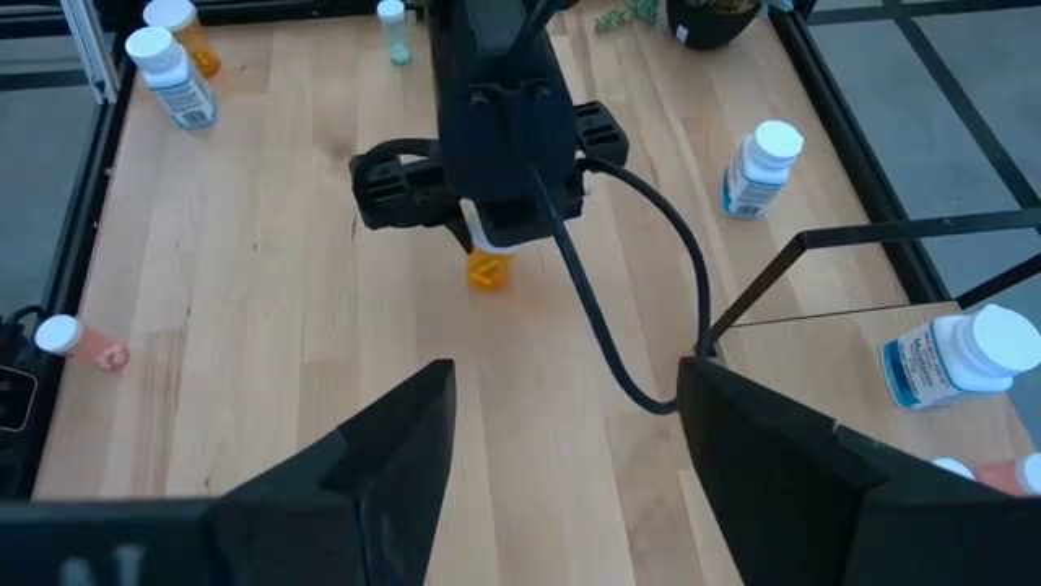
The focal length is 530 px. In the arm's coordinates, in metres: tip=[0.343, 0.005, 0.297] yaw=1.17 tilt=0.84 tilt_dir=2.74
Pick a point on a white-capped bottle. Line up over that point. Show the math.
White-capped bottle: at (955, 360)
Spot straight below the gripper: (534, 512)
Error right in the picture ≈ 0.257 m
Error up in the picture ≈ 0.077 m
Picture right, in the arm's axes = (cos(yaw), sin(yaw)) = (cos(1.17), sin(1.17)) = (0.390, 0.921)
Picture up, in the arm's axes = (-sin(yaw), cos(yaw)) = (-0.921, 0.390)
Move = error right × picture right + error up × picture up = 0.257 × (0.390, 0.921) + 0.077 × (-0.921, 0.390) = (0.029, 0.267) m
Target = tip + move = (0.343, 0.005) + (0.029, 0.267) = (0.372, 0.272) m
Distance to move = √(0.029² + 0.267²) = 0.269 m
Lined up before moving (within 0.02 m)? 0.269 ≥ 0.02, so no
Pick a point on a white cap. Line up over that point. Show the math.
White cap: at (59, 332)
Spot straight below the gripper: (534, 512)
Error right in the picture ≈ -0.336 m
Error up in the picture ≈ 0.107 m
Picture right, in the arm's axes = (cos(yaw), sin(yaw)) = (cos(1.17), sin(1.17)) = (0.390, 0.921)
Picture up, in the arm's axes = (-sin(yaw), cos(yaw)) = (-0.921, 0.390)
Move = error right × picture right + error up × picture up = -0.336 × (0.390, 0.921) + 0.107 × (-0.921, 0.390) = (-0.230, -0.268) m
Target = tip + move = (0.343, 0.005) + (-0.230, -0.268) = (0.113, -0.263) m
Distance to move = √((-0.230)² + (-0.268)²) = 0.353 m
Lined up before moving (within 0.02 m)? 0.353 ≥ 0.02, so no
